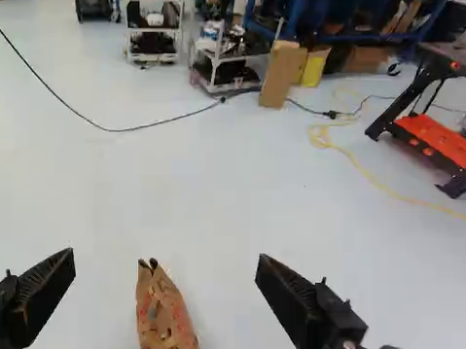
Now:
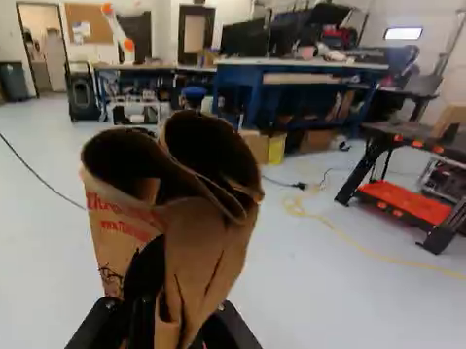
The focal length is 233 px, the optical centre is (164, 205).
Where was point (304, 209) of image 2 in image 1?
[329, 141]
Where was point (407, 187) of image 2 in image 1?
[447, 124]
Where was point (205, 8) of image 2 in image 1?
out of view
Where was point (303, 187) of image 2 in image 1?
[334, 115]
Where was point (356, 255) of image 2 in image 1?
[370, 191]
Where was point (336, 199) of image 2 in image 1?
[366, 132]
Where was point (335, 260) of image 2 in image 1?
[347, 194]
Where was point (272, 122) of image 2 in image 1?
[317, 32]
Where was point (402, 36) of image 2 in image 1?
out of view
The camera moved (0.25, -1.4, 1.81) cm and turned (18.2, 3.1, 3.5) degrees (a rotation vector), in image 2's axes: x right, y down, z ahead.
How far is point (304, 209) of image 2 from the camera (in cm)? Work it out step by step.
Match in image 1: (329, 141)
Lens distortion: small
With the camera's turn undone = (329, 141) rotated by (-18.2, -3.1, -3.5) degrees = (303, 209)
Parallax in x = 303 - 304 = -1 px, too small to triangulate
Estimated depth: about 166.4 cm
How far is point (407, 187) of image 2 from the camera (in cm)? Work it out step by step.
Match in image 1: (447, 124)
Lens distortion: too large to triangulate
Estimated depth: about 202.7 cm
